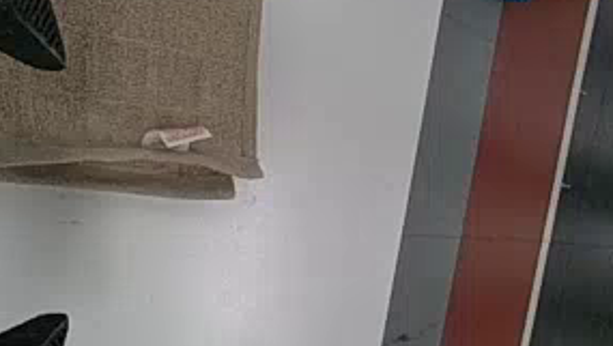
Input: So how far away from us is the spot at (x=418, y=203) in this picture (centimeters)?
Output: 183.6 centimeters or so.
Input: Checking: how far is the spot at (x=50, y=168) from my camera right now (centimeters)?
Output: Estimated at 21.7 centimeters.
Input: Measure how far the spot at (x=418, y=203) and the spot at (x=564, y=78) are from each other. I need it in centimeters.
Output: Roughly 132.0 centimeters in a straight line.
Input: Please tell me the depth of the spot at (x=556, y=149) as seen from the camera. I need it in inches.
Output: The spot at (x=556, y=149) sits about 103.8 inches away.
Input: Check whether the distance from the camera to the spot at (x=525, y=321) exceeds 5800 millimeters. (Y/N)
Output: N
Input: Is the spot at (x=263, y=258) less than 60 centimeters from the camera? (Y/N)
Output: Y
